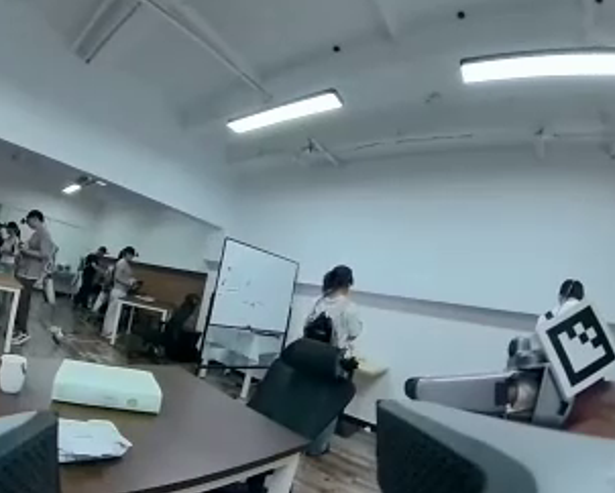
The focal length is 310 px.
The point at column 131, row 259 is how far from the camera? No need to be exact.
459 cm
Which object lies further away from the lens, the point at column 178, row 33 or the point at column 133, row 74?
the point at column 133, row 74
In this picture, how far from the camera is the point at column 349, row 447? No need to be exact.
271 cm
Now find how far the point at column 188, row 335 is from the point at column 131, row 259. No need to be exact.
181 cm
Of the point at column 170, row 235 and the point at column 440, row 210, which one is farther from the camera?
the point at column 170, row 235
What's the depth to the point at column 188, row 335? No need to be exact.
393 cm
